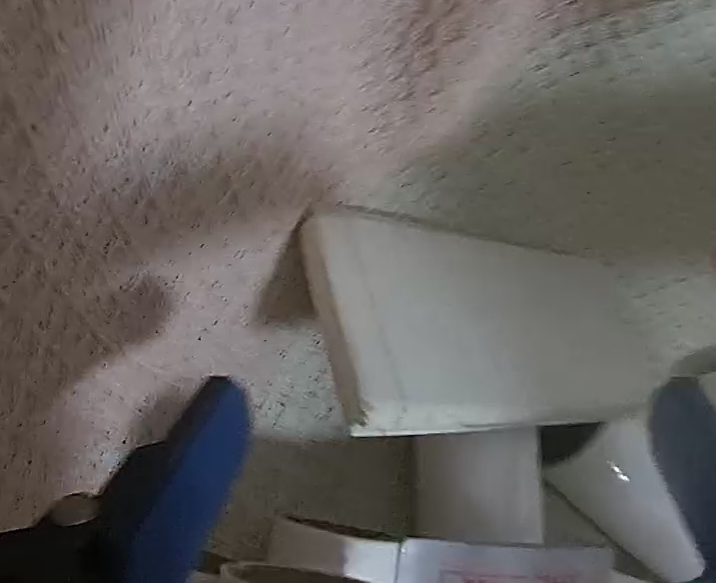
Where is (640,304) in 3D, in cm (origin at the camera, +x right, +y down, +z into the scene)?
(13.2, 0.8, 26.8)

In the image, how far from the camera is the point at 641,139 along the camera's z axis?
19.1 cm

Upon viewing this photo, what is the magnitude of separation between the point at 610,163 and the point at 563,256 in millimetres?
52

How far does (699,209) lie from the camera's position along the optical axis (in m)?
0.209

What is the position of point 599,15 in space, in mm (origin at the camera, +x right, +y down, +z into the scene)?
(69, -80, 155)

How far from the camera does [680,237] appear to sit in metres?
0.226

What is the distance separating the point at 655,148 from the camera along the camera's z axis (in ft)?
0.632

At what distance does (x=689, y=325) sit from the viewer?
10.75 inches

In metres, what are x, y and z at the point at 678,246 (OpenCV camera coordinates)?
(0.132, -0.017, 0.230)

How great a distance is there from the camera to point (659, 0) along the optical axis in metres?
0.144

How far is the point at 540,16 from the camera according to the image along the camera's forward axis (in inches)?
6.33

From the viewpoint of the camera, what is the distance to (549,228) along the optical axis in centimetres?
24.3

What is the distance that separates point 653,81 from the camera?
0.556ft

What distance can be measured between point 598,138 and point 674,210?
0.158ft
